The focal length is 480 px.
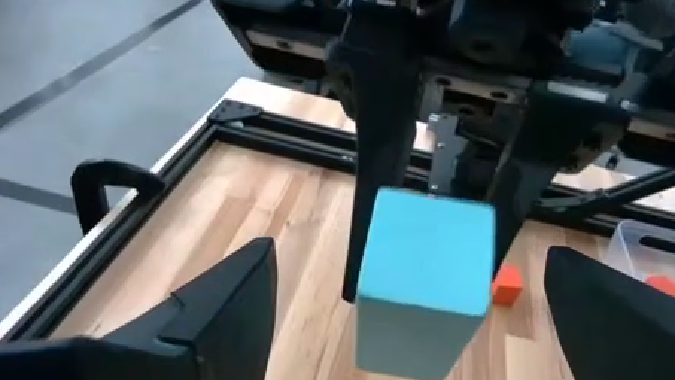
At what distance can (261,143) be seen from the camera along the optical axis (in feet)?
2.253

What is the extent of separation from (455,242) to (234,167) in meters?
0.570

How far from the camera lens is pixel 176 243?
542 mm

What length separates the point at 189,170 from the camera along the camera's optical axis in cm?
63.8

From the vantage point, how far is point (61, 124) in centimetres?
213.5

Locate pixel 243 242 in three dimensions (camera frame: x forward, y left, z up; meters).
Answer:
(0.555, 0.103, -0.058)

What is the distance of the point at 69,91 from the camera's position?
2346 millimetres

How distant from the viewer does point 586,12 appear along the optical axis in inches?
5.19

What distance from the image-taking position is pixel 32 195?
1.798m

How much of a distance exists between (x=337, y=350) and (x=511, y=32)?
0.385 metres

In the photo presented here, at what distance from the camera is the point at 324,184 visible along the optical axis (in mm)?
653

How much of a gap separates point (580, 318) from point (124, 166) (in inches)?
21.52

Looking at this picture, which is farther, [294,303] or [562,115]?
[294,303]

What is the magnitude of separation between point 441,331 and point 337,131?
2.037 ft

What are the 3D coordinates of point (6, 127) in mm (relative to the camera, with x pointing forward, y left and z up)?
(2083, 1317, 252)

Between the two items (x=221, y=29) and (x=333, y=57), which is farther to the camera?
(x=221, y=29)

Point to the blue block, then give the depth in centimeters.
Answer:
(422, 279), 10.4 centimeters

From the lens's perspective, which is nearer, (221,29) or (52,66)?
(52,66)
